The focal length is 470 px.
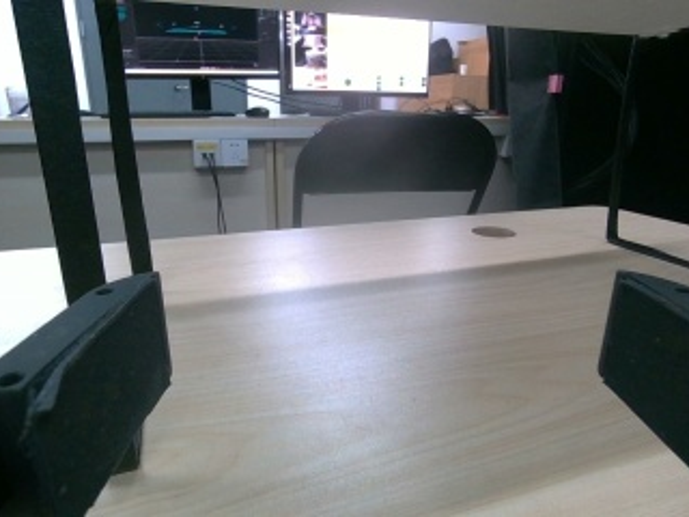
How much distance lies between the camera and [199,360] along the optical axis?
26.4 cm

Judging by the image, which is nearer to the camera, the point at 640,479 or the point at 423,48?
the point at 640,479

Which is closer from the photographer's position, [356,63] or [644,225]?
[644,225]

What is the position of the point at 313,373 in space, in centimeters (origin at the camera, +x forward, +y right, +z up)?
(25.2, -1.7, -6.2)

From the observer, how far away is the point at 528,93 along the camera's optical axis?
146.3 centimetres

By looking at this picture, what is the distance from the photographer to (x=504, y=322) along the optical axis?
0.315 m

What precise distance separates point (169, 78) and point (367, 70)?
0.745 meters

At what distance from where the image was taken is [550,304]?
0.342 meters

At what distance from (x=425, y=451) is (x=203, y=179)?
1.405 m

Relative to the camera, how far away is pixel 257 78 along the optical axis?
1.795 meters

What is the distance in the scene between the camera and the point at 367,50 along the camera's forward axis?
5.927ft

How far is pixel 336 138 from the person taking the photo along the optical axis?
35.86 inches

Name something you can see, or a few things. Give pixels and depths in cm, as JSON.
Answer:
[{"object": "light wooden table", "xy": [334, 356], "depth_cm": 27.1}]

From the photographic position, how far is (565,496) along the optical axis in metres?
0.173

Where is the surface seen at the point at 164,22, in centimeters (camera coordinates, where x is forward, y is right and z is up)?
(161.4, -62.9, 82.4)

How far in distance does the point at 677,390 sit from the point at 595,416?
170mm

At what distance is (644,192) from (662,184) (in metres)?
0.051

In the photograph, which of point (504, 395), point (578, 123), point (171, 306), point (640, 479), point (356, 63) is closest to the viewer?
point (640, 479)
